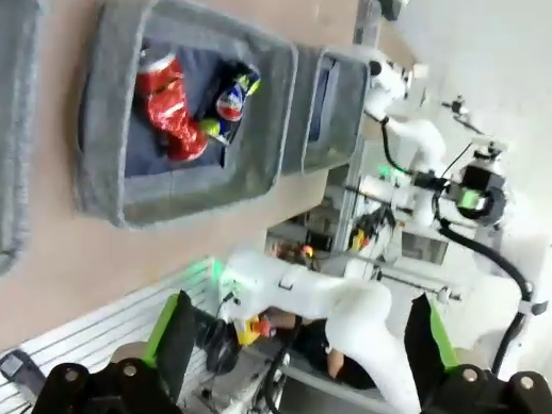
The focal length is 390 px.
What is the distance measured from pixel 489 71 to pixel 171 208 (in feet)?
11.62

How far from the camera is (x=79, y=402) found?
9.0 cm

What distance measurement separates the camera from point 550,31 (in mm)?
2657

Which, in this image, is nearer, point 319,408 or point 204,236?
point 204,236

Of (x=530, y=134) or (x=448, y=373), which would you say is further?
(x=530, y=134)

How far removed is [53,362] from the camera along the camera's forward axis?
0.53 metres

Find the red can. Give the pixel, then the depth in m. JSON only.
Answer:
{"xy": [167, 111], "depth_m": 0.388}

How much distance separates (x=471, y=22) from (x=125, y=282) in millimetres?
3709

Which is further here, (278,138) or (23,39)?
(278,138)

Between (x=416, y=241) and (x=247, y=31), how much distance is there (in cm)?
290.5

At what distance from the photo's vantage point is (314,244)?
210.2 centimetres

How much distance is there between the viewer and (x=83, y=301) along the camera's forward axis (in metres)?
0.40

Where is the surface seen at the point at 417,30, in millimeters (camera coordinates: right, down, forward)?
(1339, -1688, 3271)

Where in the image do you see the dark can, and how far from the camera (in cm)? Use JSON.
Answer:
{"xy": [232, 96], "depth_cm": 47.2}

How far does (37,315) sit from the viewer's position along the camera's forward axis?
341mm

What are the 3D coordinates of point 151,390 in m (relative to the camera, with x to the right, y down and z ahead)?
(-0.034, 0.050, 0.095)

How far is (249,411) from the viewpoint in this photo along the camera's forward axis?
1.03 metres

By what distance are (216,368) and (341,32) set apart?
0.93 meters

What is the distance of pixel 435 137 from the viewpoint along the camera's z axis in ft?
4.85
